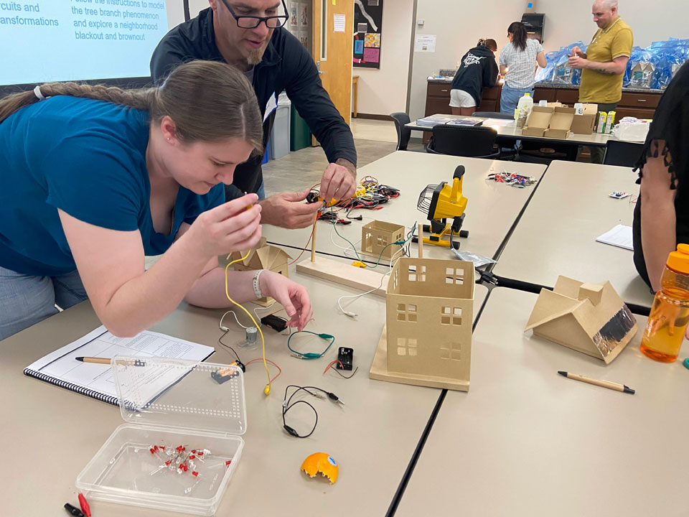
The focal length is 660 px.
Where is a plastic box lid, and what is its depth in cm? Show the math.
Pixel: (180, 393)
Endpoints: (115, 382), (245, 406)
Size in the image = √((245 - 115)² + (406 - 382)²) = 132 px
True size ≈ 18.4 cm
Distance = focal length · true size / size in the image = 660 · 18.4 / 132 = 92.0 cm
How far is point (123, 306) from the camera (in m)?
0.93
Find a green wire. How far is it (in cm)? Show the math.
Pixel: (382, 251)
Endpoints: (335, 233), (408, 242)
Size in the image = √((408 - 335)² + (242 - 233)²) = 74 px
True size ≈ 17.2 cm
Distance = focal length · true size / size in the image = 660 · 17.2 / 74 = 153.4 cm
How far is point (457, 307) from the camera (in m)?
0.96
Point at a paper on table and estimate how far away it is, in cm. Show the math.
Pixel: (109, 350)
Endpoints: (24, 371), (211, 347)
Size in the image = √((211 - 24)² + (371 - 347)²) = 189 px
True size ≈ 29.9 cm
Distance = focal length · true size / size in the image = 660 · 29.9 / 189 = 104.4 cm
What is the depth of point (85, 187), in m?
0.92
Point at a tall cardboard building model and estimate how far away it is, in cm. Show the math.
Pixel: (428, 325)
Endpoints: (419, 384), (436, 261)
Size in the image = √((436 - 419)² + (384 - 261)²) = 124 px
True size ≈ 18.9 cm
Distance = focal length · true size / size in the image = 660 · 18.9 / 124 = 100.6 cm
